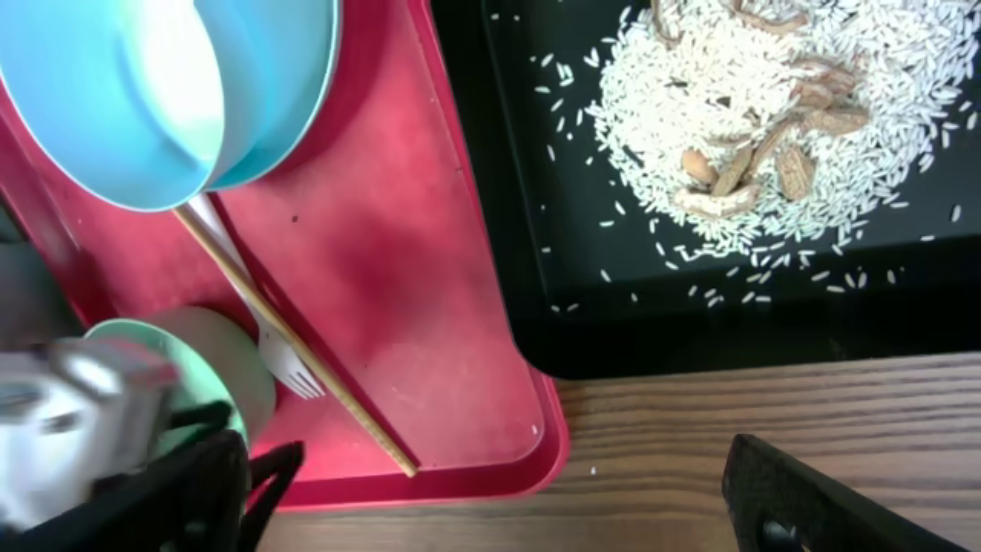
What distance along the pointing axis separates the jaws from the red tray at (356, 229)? Roughly 7 in.
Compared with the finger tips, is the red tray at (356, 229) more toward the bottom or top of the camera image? Top.
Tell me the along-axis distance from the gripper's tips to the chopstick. Roughly 7 in.
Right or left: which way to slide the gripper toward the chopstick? Left.
